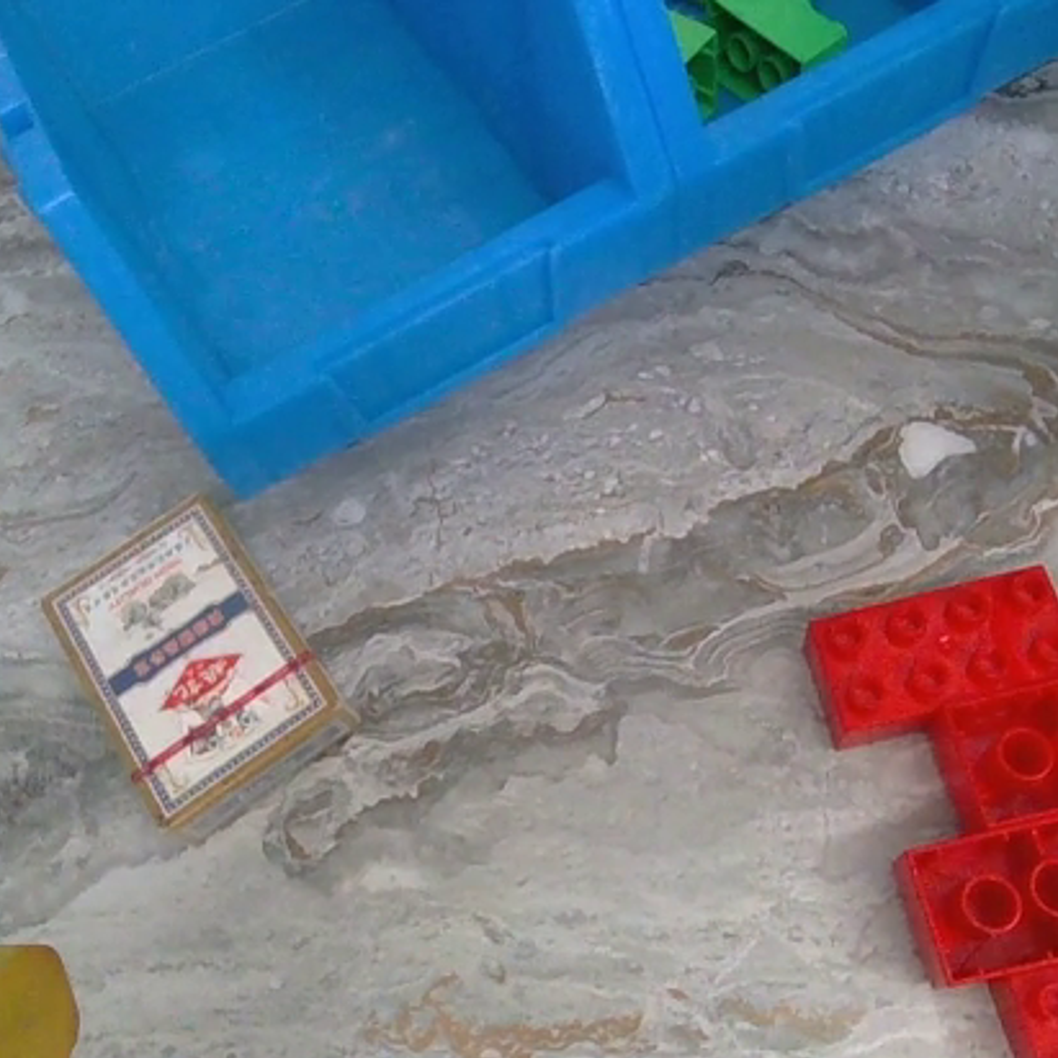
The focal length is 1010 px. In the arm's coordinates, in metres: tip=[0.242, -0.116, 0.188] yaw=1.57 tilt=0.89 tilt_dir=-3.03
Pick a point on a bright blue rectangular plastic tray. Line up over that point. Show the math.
Bright blue rectangular plastic tray: at (328, 207)
Where the gripper would land: (661, 1056)
Error right in the image ≈ -0.110 m
Error up in the image ≈ 0.286 m
Image right, in the arm's axes = (cos(yaw), sin(yaw)) = (cos(1.57), sin(1.57)) = (0.001, 1.000)
Image up, in the arm's axes = (-sin(yaw), cos(yaw)) = (-1.000, 0.001)
Move = error right × image right + error up × image up = -0.110 × (0.001, 1.000) + 0.286 × (-1.000, 0.001) = (-0.286, -0.110) m
New position = tip + move = (0.242, -0.116) + (-0.286, -0.110) = (-0.044, -0.226) m
Length of the move = √((-0.286)² + (-0.110)²) = 0.306 m
Lined up before moving (within 0.02 m)? 0.306 ≥ 0.02, so no
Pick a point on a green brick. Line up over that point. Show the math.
Green brick: at (776, 39)
Where the gripper would land: (661, 1056)
Error right in the image ≈ 0.052 m
Error up in the image ≈ 0.302 m
Image right, in the arm's axes = (cos(yaw), sin(yaw)) = (cos(1.57), sin(1.57)) = (0.001, 1.000)
Image up, in the arm's axes = (-sin(yaw), cos(yaw)) = (-1.000, 0.001)
Move = error right × image right + error up × image up = 0.052 × (0.001, 1.000) + 0.302 × (-1.000, 0.001) = (-0.302, 0.052) m
New position = tip + move = (0.242, -0.116) + (-0.302, 0.052) = (-0.060, -0.064) m
Length of the move = √((-0.302)² + 0.052²) = 0.306 m
Lined up before moving (within 0.02 m)? 0.306 ≥ 0.02, so no
